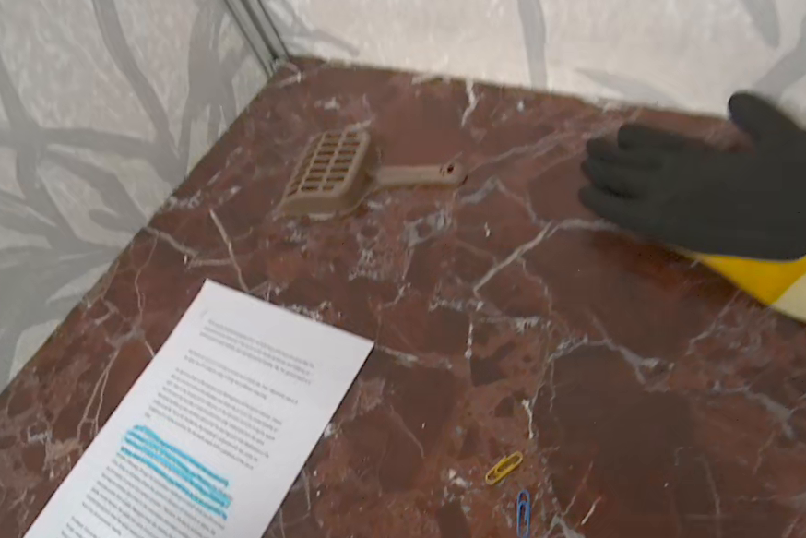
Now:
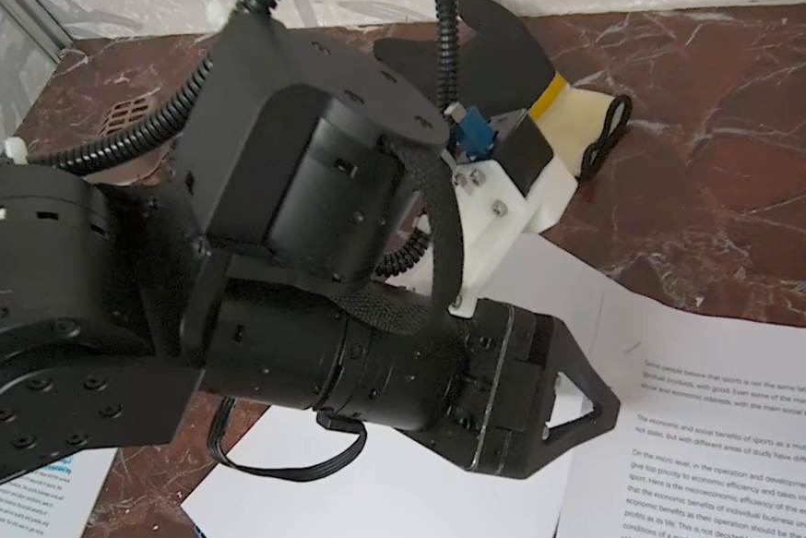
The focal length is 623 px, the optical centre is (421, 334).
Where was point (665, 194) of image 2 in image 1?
out of view
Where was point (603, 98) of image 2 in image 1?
out of view
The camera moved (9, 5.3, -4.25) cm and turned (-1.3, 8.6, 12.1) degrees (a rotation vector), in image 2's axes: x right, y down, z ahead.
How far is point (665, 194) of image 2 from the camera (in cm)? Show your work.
In image 1: out of view, so can't triangulate
Depth ≈ 42.5 cm
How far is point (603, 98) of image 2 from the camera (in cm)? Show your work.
In image 1: out of view, so can't triangulate
Depth ≈ 46.7 cm
